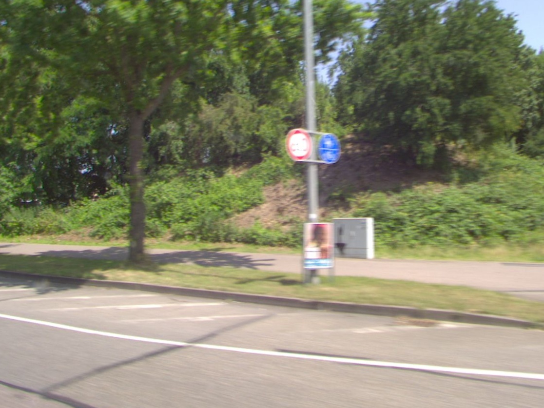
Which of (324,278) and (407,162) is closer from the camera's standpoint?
(324,278)

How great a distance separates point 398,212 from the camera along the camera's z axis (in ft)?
57.1

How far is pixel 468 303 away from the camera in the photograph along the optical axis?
7.42 m

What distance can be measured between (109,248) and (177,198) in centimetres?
468

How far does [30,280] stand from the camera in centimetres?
1186

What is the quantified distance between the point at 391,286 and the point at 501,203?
37.8ft

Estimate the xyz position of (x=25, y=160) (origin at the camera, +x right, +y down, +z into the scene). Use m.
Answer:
(-14.34, -2.45, 28.23)

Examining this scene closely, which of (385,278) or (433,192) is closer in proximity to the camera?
(385,278)

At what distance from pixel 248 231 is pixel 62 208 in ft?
50.2

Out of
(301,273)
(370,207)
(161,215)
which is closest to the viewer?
(301,273)

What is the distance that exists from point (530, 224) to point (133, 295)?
1344 cm

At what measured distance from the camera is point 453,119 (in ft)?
62.9

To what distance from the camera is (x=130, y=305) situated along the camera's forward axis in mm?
8320

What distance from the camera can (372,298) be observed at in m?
7.90

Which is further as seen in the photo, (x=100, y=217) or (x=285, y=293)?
(x=100, y=217)

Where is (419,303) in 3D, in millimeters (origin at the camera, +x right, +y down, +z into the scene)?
(2329, 1508, 7484)

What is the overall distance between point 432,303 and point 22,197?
2619cm

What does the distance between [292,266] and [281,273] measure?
126cm

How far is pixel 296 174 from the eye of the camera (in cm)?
2245

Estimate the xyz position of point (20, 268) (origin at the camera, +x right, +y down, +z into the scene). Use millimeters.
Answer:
(-6944, 1716, 13308)

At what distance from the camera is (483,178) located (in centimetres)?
1961

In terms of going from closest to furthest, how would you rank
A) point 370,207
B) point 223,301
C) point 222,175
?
1. point 223,301
2. point 370,207
3. point 222,175

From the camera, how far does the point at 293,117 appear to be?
30056 millimetres
